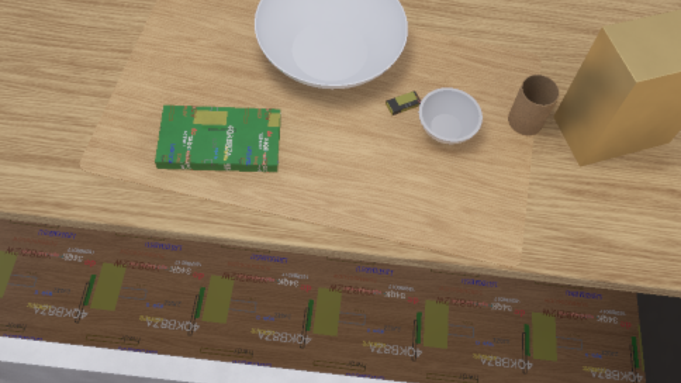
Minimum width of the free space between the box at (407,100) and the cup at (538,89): 5.5 inches
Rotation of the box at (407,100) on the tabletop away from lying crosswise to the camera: 24 degrees
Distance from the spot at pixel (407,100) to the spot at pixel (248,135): 10.1 inches
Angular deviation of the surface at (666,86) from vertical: 0 degrees
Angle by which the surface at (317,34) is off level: 0 degrees
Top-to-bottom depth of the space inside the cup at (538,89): 3.0 inches
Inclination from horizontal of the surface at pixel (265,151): 0 degrees
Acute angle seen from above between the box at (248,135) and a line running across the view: 0 degrees
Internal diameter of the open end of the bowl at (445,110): 3.5 inches
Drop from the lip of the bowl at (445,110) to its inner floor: 1.4 inches
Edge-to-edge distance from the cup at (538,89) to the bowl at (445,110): 2.1 inches
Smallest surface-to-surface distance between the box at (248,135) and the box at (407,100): 6.5 inches
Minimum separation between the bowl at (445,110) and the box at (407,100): 0.7 inches
